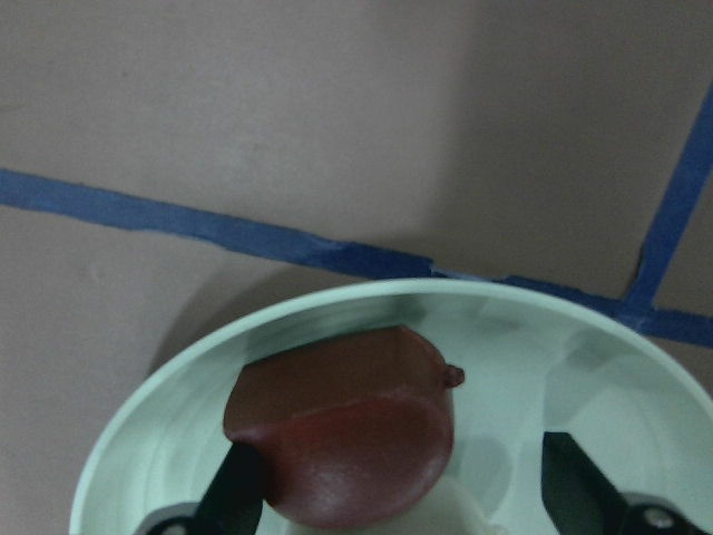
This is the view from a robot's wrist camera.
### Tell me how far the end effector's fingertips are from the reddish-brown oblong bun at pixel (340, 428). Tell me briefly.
approx 4.8 cm

